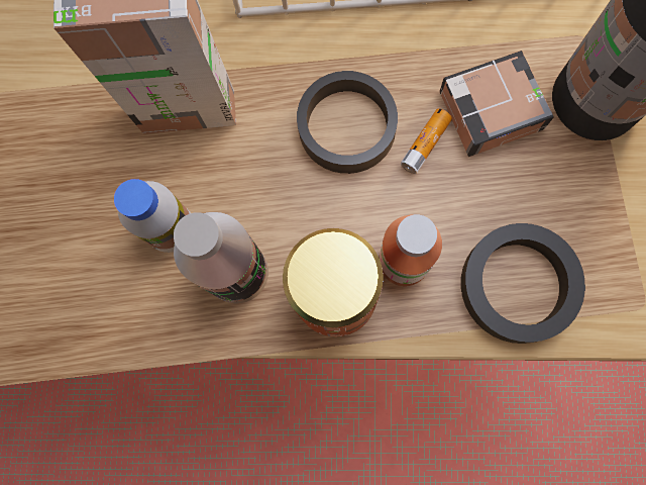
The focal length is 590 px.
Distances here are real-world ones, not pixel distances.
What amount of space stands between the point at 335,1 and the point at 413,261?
299 millimetres

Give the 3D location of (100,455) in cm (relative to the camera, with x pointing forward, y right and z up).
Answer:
(124.4, -45.4, -43.5)

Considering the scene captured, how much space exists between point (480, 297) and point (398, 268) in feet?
0.303

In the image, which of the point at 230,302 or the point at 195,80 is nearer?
the point at 195,80

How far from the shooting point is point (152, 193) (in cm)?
46.8

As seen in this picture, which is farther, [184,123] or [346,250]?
[184,123]

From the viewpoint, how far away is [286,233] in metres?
0.555

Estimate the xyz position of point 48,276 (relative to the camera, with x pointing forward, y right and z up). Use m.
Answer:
(0.556, -0.249, -0.031)

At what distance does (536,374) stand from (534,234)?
0.817 metres

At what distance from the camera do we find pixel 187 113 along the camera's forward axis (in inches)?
21.56

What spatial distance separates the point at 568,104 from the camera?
542 mm

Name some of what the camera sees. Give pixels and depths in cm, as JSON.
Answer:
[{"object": "bottle", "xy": [149, 212], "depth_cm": 47.2}, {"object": "box", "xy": [151, 60], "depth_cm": 45.6}]

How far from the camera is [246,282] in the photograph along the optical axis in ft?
1.567

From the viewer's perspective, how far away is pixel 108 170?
0.576 m

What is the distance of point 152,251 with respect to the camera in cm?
55.7

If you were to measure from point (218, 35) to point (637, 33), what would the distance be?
38.5cm

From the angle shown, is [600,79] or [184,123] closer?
[600,79]

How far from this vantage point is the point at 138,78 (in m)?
0.480
